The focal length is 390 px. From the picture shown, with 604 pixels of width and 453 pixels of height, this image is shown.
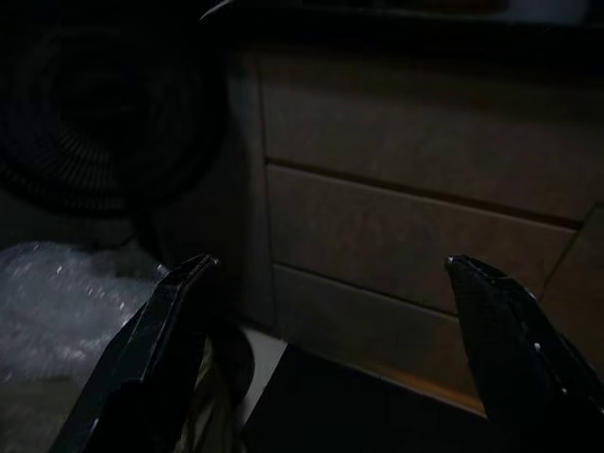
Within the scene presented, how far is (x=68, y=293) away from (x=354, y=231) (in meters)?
0.457

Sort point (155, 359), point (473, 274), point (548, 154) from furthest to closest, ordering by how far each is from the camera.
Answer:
point (548, 154), point (473, 274), point (155, 359)

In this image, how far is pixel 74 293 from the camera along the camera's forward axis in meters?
0.586

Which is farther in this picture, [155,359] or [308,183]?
[308,183]

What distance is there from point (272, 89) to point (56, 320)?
0.456 m

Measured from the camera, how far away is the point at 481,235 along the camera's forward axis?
0.549m

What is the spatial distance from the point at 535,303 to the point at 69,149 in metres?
0.544

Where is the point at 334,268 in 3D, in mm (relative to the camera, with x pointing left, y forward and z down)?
(-55, 714, 80)

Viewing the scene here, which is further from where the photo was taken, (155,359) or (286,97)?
(286,97)

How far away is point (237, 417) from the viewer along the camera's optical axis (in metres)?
0.860

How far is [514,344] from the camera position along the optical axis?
75 millimetres

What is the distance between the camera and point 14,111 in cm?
44.6

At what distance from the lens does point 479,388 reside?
0.089 m

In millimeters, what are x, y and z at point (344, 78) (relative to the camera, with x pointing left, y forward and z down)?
(-53, 505, -193)

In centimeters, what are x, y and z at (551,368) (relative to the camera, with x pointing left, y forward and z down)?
(-4.3, 6.7, 2.5)

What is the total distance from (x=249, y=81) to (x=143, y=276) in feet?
1.231

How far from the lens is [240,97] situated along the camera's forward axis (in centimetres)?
59.2

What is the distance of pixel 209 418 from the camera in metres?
0.633

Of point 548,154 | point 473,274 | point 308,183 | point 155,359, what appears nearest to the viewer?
point 155,359

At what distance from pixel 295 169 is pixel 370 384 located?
55.4 cm

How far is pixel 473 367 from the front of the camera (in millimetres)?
92

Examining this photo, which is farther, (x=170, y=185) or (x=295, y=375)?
(x=295, y=375)

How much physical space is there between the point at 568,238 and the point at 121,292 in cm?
64.8
